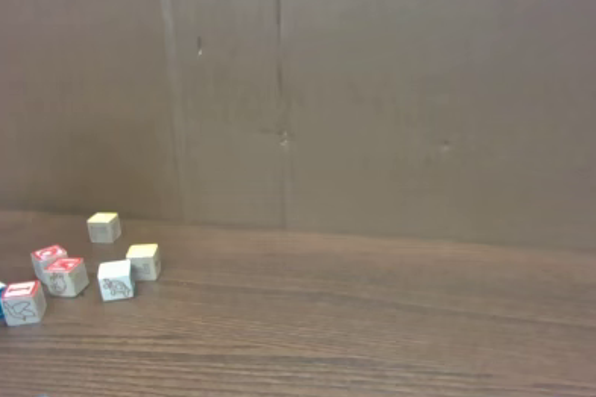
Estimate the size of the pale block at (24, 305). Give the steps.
Physical size ≈ 3.9 cm
Edge pixels: (21, 282), (27, 323)
Size in pixels = √((27 - 21)² + (323 - 282)²) = 41 px
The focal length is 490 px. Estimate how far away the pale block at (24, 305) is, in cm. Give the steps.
Distance = focal length × physical size / size in pixels = 490 × 3.9 / 41 = 46.6 cm
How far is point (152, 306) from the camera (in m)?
0.486
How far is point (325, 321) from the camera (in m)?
0.456
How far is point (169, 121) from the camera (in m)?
0.636
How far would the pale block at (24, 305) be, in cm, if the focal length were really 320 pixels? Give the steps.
Distance = focal length × physical size / size in pixels = 320 × 3.9 / 41 = 30.4 cm
